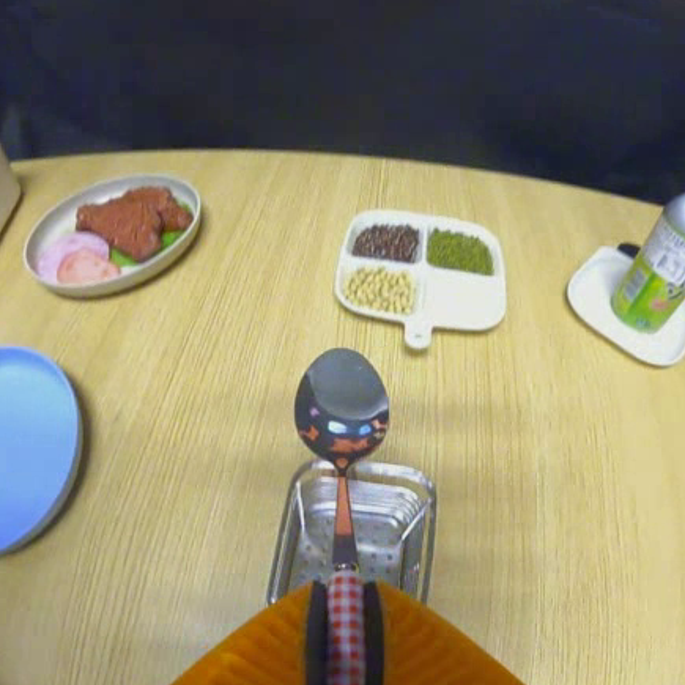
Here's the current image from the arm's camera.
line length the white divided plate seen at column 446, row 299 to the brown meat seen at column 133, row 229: 32.0 cm.
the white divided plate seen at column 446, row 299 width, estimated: 15.5 cm.
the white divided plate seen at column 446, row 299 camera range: 43.4 cm.
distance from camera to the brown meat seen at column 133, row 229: 47.2 cm.
